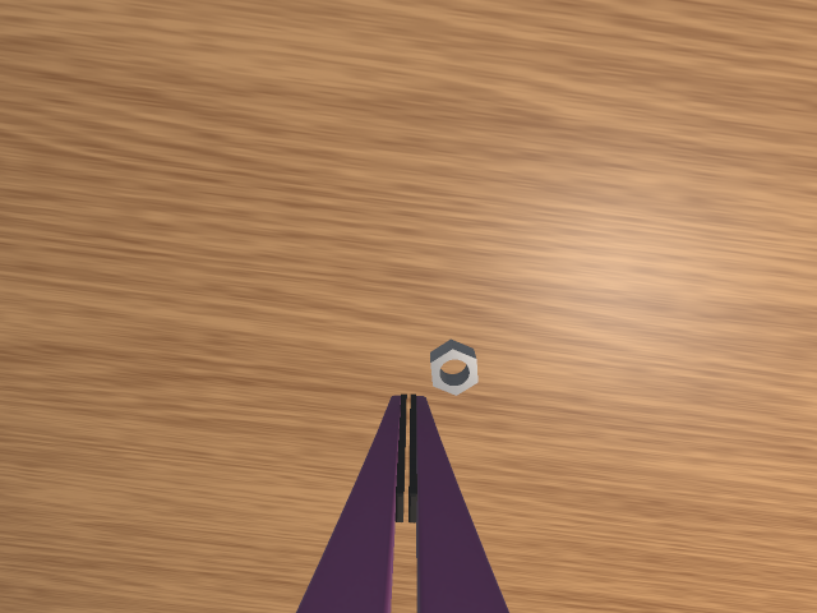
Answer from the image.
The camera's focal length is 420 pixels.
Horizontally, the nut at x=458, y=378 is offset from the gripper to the right.
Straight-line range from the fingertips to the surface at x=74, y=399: 10.3 inches.
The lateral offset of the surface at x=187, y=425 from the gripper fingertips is 5.6 inches to the left.
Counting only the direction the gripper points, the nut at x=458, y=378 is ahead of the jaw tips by 4.9 inches.
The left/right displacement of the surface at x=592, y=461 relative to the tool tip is 4.6 inches to the right.
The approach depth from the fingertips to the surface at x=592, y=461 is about 5.1 inches.
